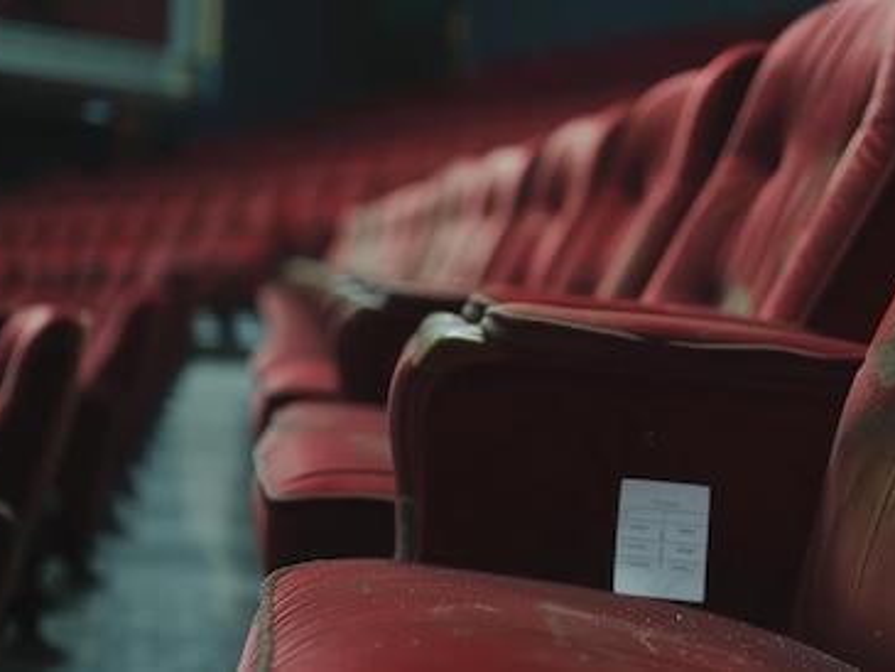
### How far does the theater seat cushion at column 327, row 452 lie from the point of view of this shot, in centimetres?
438.4

